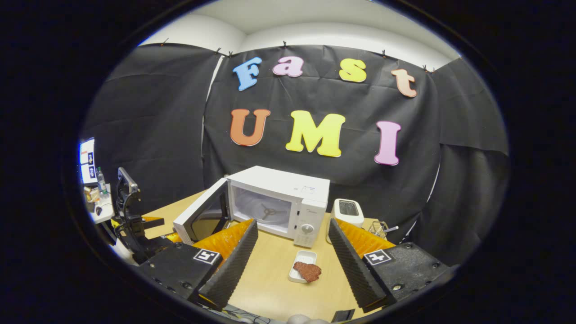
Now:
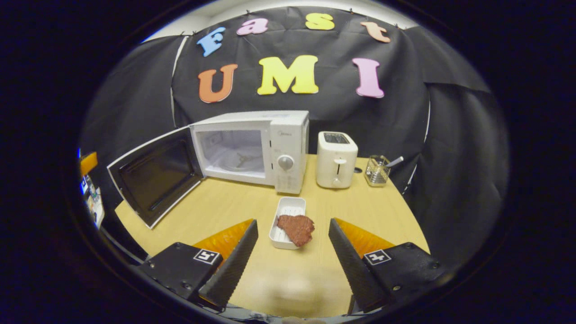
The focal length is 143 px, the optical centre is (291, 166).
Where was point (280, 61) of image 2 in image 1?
[310, 117]
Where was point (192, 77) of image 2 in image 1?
[225, 111]
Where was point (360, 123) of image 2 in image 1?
[372, 187]
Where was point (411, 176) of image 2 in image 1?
[409, 230]
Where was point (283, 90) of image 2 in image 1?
[309, 149]
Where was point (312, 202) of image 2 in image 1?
[321, 255]
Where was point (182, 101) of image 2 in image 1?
[212, 133]
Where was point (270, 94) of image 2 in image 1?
[297, 151]
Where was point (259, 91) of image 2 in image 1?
[287, 146]
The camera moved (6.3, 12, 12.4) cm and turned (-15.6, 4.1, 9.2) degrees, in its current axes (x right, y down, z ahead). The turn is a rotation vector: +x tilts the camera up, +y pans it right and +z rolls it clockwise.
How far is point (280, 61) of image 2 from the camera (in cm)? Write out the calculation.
Same point in image 1: (310, 117)
Lens distortion: too large to triangulate
Depth ≈ 66.1 cm
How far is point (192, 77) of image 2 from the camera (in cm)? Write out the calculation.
Same point in image 1: (225, 111)
Lens distortion: too large to triangulate
Depth ≈ 69.6 cm
